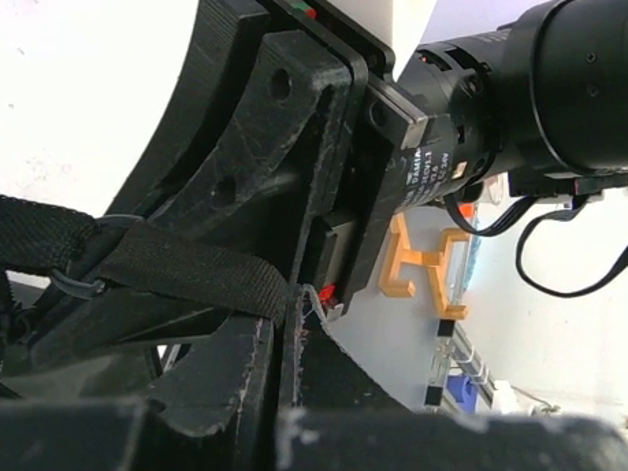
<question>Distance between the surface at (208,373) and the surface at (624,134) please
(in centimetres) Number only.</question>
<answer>14.7</answer>
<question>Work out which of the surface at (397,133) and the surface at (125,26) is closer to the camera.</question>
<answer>surface at (397,133)</answer>
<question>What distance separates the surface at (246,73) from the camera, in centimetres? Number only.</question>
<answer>17.0</answer>
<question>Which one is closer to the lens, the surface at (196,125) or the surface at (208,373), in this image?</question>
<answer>surface at (208,373)</answer>
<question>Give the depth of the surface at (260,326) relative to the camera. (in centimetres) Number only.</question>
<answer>11.0</answer>
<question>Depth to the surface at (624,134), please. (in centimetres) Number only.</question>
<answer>17.5</answer>
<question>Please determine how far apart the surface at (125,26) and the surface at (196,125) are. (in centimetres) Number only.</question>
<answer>33.4</answer>
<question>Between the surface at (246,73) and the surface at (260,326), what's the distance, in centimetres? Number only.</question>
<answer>8.8</answer>
